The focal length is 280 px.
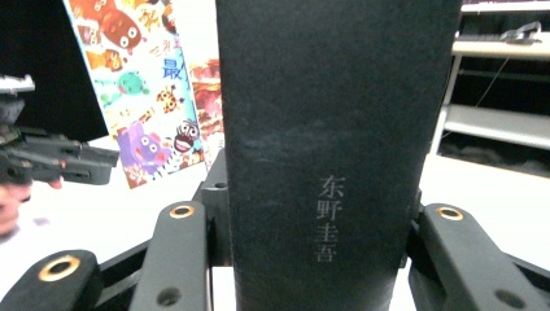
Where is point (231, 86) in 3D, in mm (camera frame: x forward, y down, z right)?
(54, -13, -8)

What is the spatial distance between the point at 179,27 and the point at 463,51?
1.319 m

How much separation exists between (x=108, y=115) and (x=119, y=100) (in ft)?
0.080

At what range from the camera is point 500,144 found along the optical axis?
181.2cm

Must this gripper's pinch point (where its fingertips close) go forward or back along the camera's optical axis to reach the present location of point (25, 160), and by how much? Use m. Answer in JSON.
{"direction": "forward", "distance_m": 0.145}

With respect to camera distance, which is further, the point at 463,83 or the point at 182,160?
the point at 463,83

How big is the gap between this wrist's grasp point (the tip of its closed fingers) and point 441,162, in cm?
41.4

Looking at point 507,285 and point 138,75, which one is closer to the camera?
point 507,285

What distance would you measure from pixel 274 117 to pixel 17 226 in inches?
16.32

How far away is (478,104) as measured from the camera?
162.5 centimetres

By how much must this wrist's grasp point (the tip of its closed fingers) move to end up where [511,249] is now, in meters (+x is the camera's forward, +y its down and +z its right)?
(0.164, 0.086, 0.225)

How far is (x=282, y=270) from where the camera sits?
69mm

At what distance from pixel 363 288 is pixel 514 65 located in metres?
1.935

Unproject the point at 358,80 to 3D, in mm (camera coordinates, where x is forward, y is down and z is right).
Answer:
(52, -14, 15)

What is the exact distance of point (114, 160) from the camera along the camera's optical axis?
0.333 meters

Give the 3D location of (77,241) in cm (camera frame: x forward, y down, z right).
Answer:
(30.1, 9.3, -21.3)

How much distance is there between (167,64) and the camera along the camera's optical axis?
390mm

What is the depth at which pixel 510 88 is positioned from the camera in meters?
1.512

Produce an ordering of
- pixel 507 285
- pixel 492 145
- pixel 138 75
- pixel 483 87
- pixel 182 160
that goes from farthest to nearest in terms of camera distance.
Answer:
1. pixel 492 145
2. pixel 483 87
3. pixel 182 160
4. pixel 138 75
5. pixel 507 285

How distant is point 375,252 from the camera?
0.066m

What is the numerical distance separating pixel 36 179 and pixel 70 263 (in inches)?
10.30

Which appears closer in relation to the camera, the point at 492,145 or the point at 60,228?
the point at 60,228

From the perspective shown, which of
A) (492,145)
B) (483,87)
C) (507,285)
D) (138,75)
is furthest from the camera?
(492,145)

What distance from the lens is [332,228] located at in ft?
0.209

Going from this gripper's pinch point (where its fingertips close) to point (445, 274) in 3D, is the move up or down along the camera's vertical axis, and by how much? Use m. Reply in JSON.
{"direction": "down", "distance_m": 0.019}

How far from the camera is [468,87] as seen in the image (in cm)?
161.4

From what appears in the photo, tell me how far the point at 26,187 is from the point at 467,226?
35.1 cm
